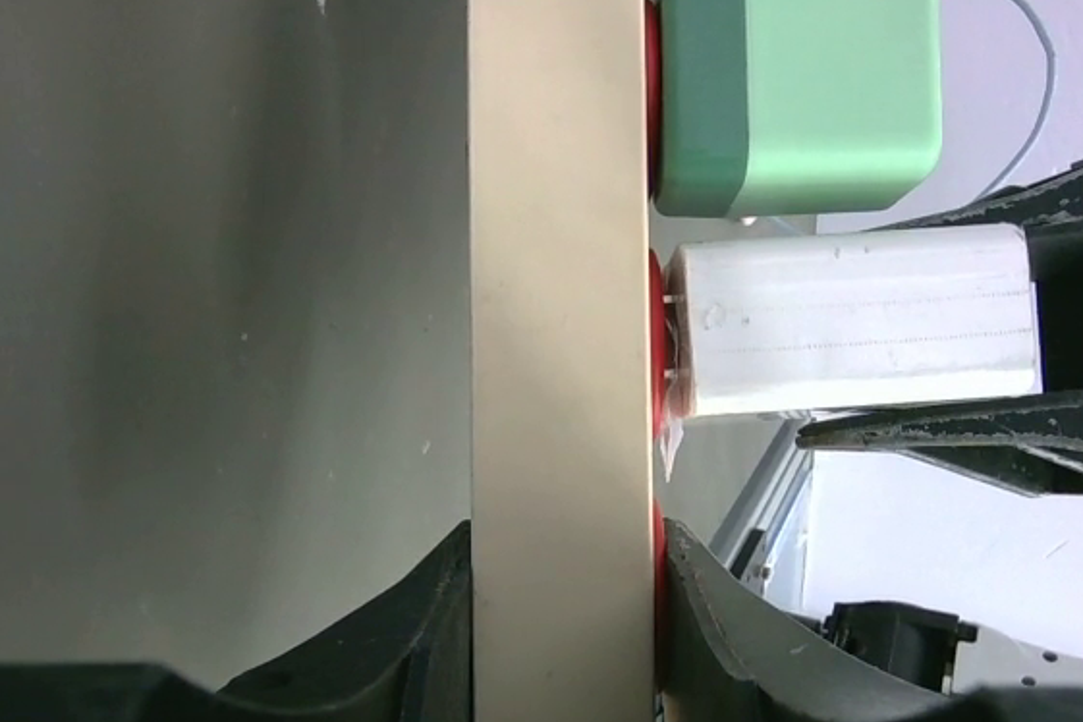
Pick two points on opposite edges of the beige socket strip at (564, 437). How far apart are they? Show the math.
Actual size ≈ 2.7 cm
Edges: (473, 438), (651, 437)
Size in pixels = sqrt((651 - 473)^2 + (438 - 437)^2) = 178 px
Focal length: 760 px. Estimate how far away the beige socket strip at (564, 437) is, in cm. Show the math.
Depth = focal length * actual size / size in pixels = 760 * 2.7 / 178 = 11.5 cm
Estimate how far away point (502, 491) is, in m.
0.114
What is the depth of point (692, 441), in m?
0.416
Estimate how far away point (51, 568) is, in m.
0.122
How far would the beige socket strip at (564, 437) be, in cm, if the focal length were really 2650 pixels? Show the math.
Depth = focal length * actual size / size in pixels = 2650 * 2.7 / 178 = 40.2 cm
